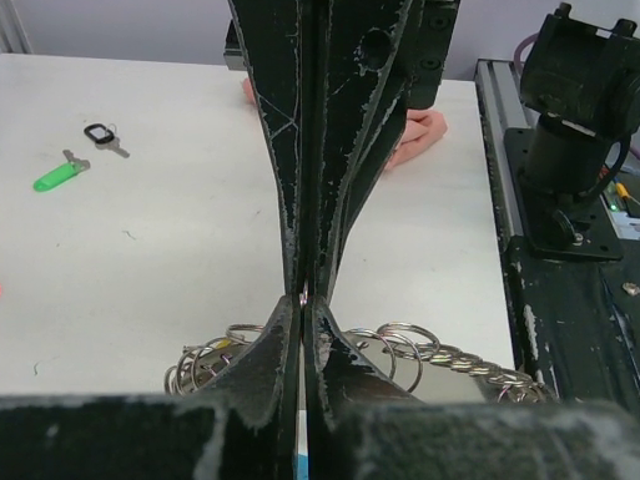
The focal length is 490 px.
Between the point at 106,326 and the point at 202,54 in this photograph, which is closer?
the point at 106,326

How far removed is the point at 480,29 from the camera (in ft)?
2.169

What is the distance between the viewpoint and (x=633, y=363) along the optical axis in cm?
31.1

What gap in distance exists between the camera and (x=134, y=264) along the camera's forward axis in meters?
0.382

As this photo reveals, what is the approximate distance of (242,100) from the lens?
599 mm

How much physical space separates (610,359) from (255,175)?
330 mm

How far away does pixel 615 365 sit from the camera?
0.311 m

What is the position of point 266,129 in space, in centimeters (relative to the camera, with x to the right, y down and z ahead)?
(-1.4, -3.0, 13.0)

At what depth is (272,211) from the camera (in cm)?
43.3

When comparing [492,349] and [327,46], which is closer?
[327,46]

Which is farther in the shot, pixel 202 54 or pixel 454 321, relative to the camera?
pixel 202 54

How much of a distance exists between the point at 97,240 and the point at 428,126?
32.9 centimetres

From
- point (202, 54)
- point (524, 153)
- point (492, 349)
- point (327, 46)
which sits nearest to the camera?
point (327, 46)

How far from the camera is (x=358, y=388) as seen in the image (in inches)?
3.15

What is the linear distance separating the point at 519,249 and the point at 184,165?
0.324 metres

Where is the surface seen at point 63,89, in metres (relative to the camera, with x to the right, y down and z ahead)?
(-0.338, -0.198, 0.629)

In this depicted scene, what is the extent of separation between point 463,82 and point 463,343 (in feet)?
1.390

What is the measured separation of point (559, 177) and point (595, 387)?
0.612 feet

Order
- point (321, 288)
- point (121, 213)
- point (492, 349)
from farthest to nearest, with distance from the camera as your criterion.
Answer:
point (121, 213), point (492, 349), point (321, 288)

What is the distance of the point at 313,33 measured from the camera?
0.117 meters

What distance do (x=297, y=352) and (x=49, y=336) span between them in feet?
0.964

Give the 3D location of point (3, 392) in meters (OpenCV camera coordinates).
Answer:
(-0.198, 0.095, 0.297)

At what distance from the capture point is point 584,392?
297 mm
